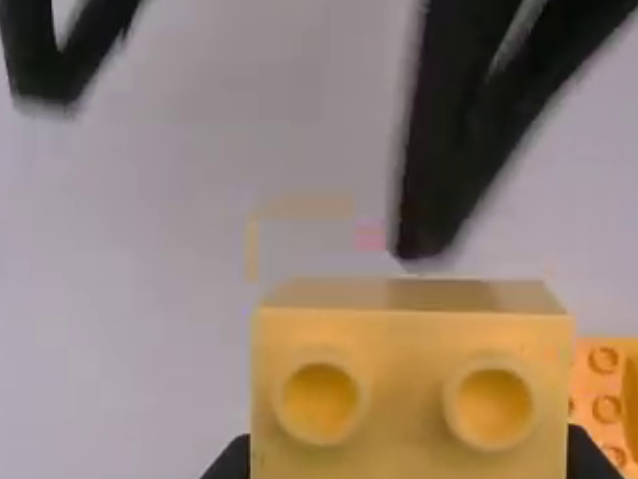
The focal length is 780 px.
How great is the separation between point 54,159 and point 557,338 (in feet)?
0.901

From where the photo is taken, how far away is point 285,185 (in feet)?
1.003

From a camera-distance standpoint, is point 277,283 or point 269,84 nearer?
point 277,283

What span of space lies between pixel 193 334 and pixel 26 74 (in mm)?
142

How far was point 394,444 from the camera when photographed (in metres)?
0.078

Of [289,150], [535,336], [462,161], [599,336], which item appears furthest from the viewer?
[289,150]

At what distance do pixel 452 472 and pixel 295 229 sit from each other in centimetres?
22.5

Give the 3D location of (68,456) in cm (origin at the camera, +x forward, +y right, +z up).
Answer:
(27.8, -8.4, -7.3)

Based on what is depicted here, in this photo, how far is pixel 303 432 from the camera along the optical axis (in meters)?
0.077

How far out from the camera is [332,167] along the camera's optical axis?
30.7cm

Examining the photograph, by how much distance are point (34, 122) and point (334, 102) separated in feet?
0.395

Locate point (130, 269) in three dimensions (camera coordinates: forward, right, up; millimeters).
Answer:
(299, -69, -11)

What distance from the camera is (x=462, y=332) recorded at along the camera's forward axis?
77 millimetres

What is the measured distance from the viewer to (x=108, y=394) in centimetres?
28.4

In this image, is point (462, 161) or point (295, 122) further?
point (295, 122)

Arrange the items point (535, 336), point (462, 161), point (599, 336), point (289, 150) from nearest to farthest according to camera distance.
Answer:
1. point (535, 336)
2. point (462, 161)
3. point (599, 336)
4. point (289, 150)

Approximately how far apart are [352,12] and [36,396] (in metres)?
0.195

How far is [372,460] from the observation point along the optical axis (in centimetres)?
7.8

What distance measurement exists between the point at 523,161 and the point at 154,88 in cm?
15.4

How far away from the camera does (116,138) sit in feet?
1.040

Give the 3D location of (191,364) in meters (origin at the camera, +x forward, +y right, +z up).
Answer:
(0.285, -0.044, -0.044)

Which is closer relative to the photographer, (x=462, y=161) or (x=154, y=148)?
(x=462, y=161)

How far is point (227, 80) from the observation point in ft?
1.060
